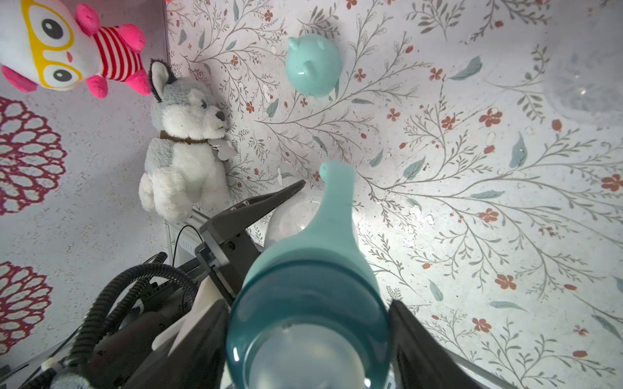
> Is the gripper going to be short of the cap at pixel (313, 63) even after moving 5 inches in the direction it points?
yes
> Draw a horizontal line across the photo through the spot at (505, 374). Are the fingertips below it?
no
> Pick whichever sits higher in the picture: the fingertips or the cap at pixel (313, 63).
the cap at pixel (313, 63)
